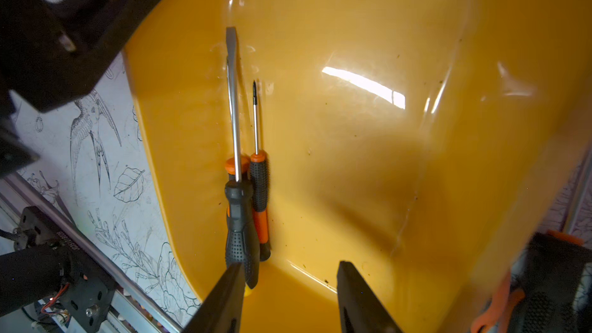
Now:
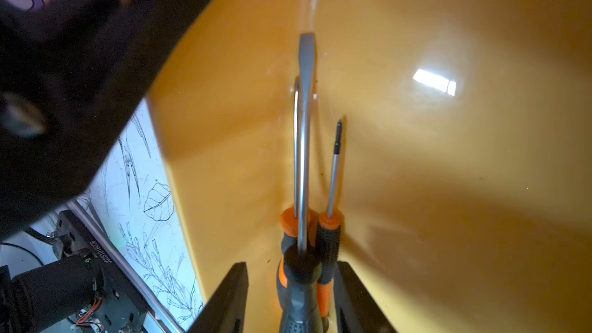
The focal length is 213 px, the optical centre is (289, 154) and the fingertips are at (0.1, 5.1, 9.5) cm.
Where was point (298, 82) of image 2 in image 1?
[228, 59]
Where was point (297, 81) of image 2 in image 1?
[227, 59]
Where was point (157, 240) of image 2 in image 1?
[127, 220]
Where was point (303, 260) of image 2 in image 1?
[239, 183]
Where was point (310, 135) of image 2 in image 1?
[238, 94]
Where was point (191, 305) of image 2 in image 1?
[158, 273]
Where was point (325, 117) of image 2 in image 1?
[248, 84]
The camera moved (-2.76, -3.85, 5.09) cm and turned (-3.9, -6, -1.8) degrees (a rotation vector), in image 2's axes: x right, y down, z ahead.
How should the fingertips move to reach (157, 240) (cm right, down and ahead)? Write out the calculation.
Match in image 1: (127, 220)
Lens distortion: small
With the camera's turn undone = (127, 220) rotated by (3.9, 6, 1.8) degrees = (160, 196)
Parallax in y = 196 − 240 = -44 px
Pixels from centre = 196 − 154 = 42 px
Depth = (focal length × move down − pixels from centre × move ahead) ÷ parallax = (213 × (-3.85) − 42 × 5.09) ÷ (-44) = (-820.05 − 213.78) ÷ (-44) = -1033.83 ÷ (-44) = 23.5 cm
Right of the camera ≈ -14.6 cm
Down from the camera ≈ 8.8 cm
Offset = (right, down, depth) − fingertips = (-14.6, 8.8, 23.5) − (0.1, 5.1, 9.5) = (-14.7, 3.7, 14.0) cm
Between the fingers? no
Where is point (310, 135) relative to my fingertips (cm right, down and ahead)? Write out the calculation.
Match in image 1: (238, 94)
Lens distortion: small, but non-square pixels can throw off triangulation
Estimated depth ≈ 11.5 cm
Right of the camera = (x − centre x) × depth ÷ focal length = (310 − 289) × 11.5 ÷ 213 = 1.1 cm
Down from the camera = (y − centre y) × depth ÷ focal length = (135 − 154) × 11.5 ÷ 213 = -1.0 cm
Offset = (right, down, depth) − fingertips = (1.1, -1.0, 11.5) − (0.1, 5.1, 9.5) = (1.0, -6.1, 2.0) cm
Between the fingers? no
